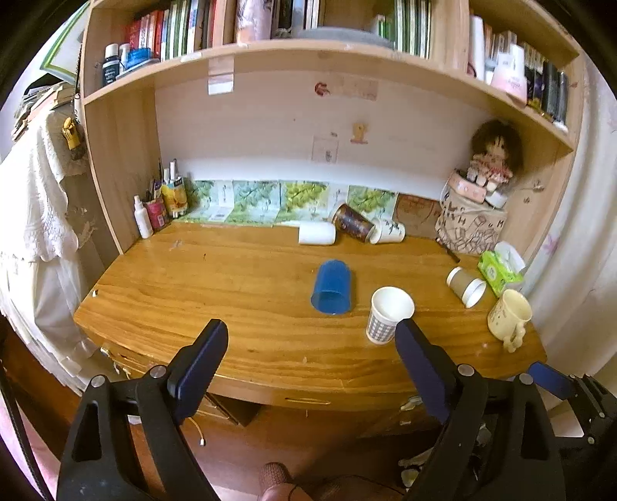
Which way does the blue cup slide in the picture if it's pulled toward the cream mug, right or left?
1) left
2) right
2
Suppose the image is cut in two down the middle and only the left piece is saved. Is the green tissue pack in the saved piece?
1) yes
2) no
2
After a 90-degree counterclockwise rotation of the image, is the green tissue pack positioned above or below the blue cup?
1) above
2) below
1
